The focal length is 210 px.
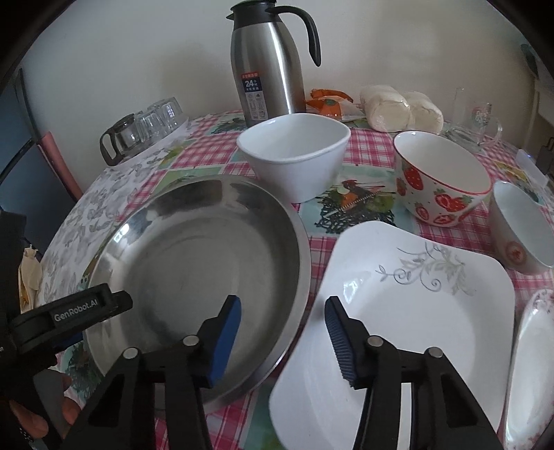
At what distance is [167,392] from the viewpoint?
48 mm

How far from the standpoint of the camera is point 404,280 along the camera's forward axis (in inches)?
5.60

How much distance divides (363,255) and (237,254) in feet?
0.353

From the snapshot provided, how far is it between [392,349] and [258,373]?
7.2 cm

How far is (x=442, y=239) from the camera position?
0.165 metres

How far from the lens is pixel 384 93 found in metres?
0.250

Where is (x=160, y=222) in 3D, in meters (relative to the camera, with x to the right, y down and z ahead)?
(-0.144, -0.026, 0.226)

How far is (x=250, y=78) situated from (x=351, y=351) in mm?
391

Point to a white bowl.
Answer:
(294,156)

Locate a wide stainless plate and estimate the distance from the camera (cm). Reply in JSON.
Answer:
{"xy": [194, 270], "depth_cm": 18.7}

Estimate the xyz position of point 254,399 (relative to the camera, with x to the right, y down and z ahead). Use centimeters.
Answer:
(-1.8, 10.5, 11.5)

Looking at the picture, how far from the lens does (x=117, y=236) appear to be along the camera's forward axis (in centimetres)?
19.7

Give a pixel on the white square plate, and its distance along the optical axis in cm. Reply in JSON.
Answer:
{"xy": [409, 312], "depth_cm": 13.0}

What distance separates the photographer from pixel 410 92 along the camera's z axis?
0.265m

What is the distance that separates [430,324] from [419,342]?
0.017 metres

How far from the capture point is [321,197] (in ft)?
0.725

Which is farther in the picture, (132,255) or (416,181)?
(132,255)

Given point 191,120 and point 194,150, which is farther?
point 191,120

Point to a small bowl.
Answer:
(519,228)

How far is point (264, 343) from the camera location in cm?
13.5

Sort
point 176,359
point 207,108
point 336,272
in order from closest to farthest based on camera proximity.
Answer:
1. point 176,359
2. point 336,272
3. point 207,108

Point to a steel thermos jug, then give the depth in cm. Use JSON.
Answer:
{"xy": [270, 69], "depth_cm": 26.6}

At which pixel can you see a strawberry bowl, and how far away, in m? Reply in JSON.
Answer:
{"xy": [443, 183], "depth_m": 0.125}
